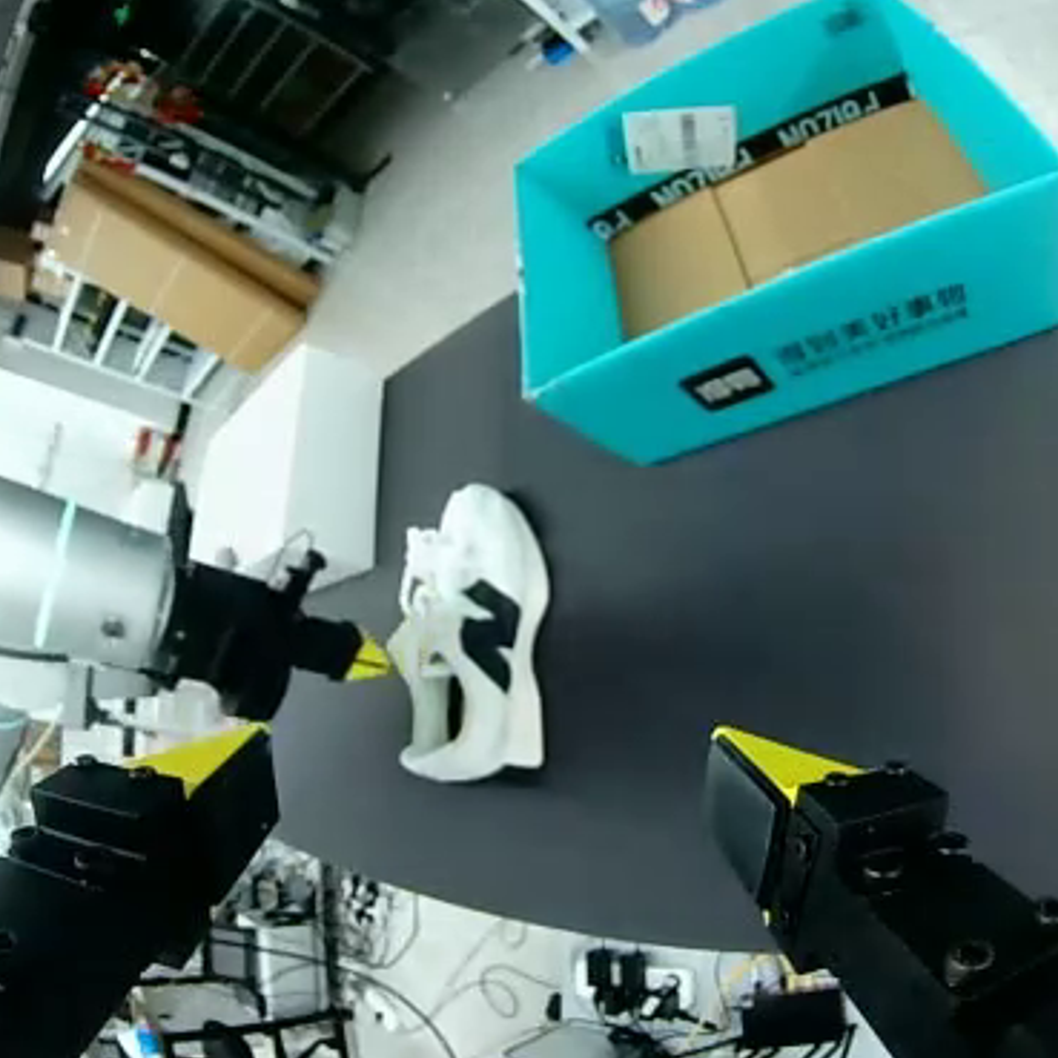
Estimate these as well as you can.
Could you check if the white shoebox is to the left or right of the shoe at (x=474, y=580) in this image? Answer: left
is the shoe more than 7 cm across Answer: yep
